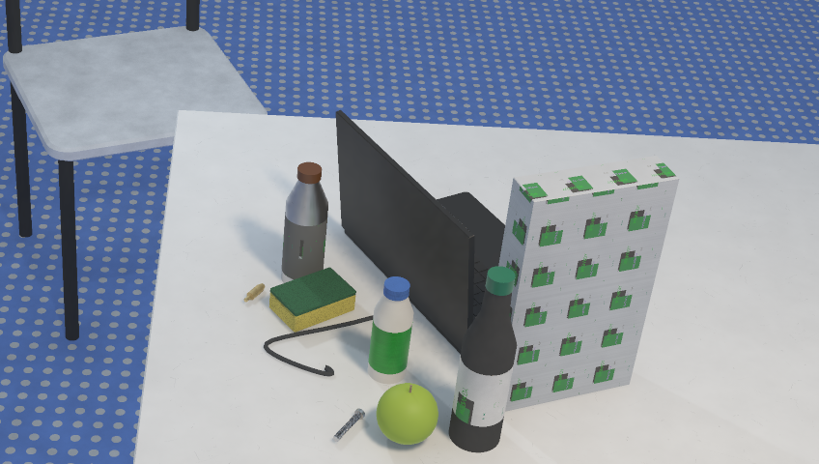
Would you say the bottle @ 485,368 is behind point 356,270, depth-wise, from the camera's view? nope
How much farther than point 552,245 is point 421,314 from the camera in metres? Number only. 0.26
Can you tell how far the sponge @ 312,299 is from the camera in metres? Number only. 1.84
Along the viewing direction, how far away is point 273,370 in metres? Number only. 1.77
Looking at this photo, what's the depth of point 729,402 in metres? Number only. 1.80
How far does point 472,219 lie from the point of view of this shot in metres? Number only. 2.05
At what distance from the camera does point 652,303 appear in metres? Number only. 1.96
